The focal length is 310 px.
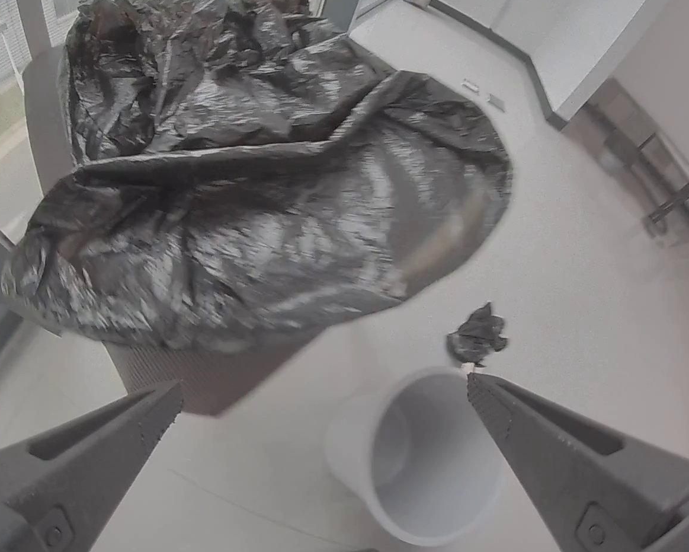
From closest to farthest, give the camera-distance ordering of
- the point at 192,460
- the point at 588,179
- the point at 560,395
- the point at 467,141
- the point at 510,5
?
the point at 467,141 < the point at 192,460 < the point at 560,395 < the point at 588,179 < the point at 510,5

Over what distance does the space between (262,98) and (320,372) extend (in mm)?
525

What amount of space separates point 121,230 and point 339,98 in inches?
5.58

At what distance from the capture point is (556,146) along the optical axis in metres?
1.472

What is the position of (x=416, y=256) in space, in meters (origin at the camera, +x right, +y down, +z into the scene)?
(0.045, -0.011, 0.189)

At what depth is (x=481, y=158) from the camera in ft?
0.826

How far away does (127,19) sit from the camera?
151 mm

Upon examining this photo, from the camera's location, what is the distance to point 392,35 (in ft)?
4.694

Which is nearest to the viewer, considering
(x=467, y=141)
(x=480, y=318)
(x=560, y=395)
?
(x=467, y=141)

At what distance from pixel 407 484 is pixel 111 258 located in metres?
0.577

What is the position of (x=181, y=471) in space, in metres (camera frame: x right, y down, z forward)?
(-0.266, 0.343, 0.441)

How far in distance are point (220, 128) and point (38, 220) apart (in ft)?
0.307

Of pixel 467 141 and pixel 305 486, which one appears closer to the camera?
pixel 467 141

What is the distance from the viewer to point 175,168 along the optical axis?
0.125 metres

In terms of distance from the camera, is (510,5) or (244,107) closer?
(244,107)

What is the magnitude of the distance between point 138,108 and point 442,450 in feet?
1.987

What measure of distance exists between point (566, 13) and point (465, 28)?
34.70 inches

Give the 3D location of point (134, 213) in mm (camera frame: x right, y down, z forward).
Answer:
(-99, -27, 123)

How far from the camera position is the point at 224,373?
0.466ft

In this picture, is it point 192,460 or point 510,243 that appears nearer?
point 192,460

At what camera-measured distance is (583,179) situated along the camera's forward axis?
140.6 cm

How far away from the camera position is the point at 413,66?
4.291 feet

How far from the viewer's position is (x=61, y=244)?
97 mm
